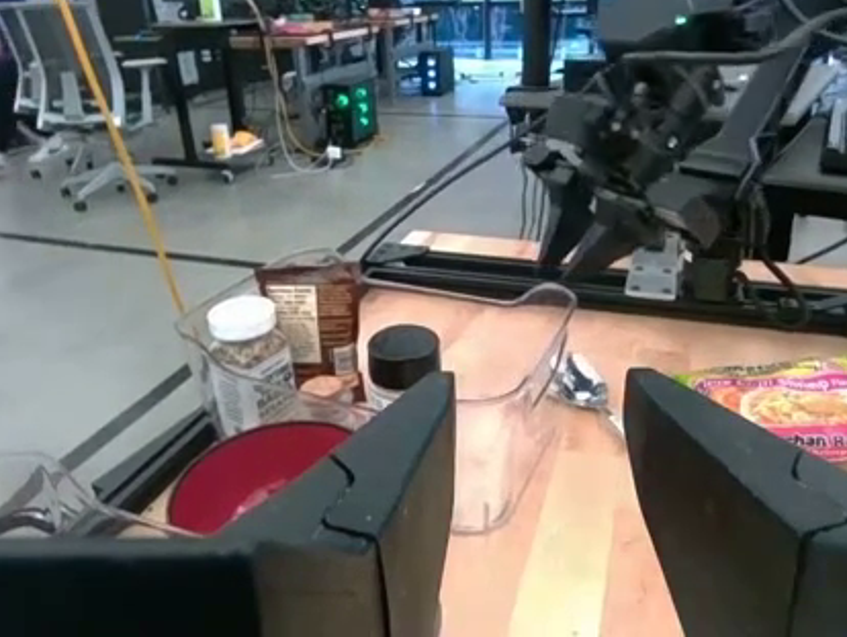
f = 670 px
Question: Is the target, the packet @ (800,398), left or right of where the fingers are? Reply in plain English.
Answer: For the packet @ (800,398), it's right.

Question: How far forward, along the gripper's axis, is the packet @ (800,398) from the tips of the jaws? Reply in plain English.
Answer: About 312 mm.

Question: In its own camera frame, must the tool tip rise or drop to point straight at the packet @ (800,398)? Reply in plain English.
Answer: Nudge it down.

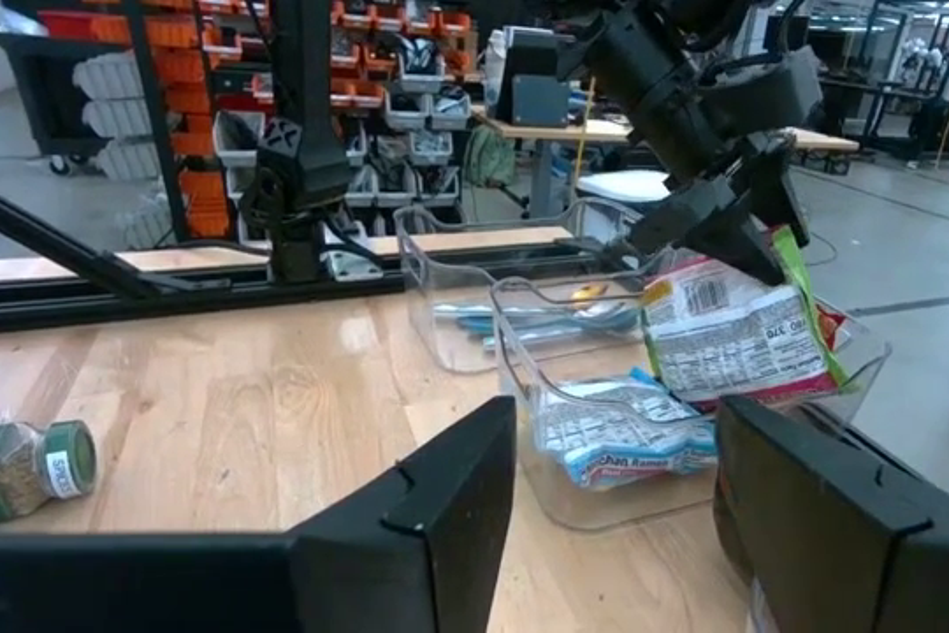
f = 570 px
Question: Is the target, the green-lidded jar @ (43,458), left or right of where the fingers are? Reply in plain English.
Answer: For the green-lidded jar @ (43,458), it's left.

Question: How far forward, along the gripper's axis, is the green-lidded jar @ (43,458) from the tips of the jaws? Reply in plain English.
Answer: About 173 mm.

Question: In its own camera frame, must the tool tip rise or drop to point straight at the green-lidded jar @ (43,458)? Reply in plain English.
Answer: Nudge it down.

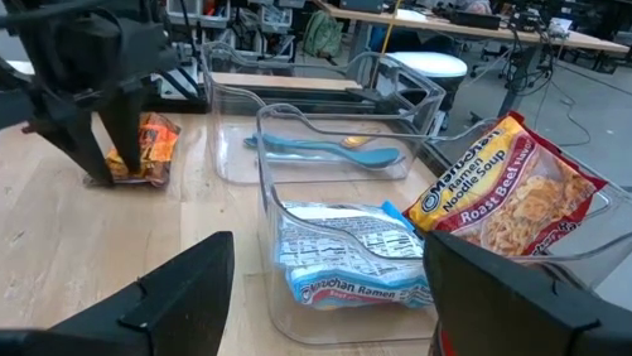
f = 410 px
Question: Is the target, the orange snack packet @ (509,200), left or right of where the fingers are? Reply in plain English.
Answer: For the orange snack packet @ (509,200), it's right.

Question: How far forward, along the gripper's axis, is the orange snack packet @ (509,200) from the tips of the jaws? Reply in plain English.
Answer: About 200 mm.

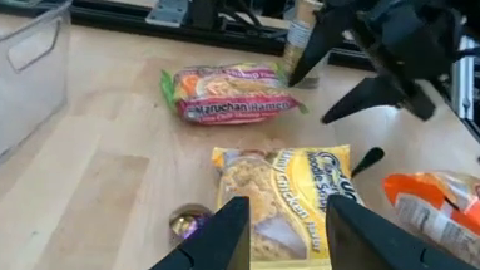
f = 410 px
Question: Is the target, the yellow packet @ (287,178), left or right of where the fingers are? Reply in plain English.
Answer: For the yellow packet @ (287,178), it's right.

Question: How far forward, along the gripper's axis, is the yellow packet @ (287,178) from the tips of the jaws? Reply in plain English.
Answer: About 174 mm.

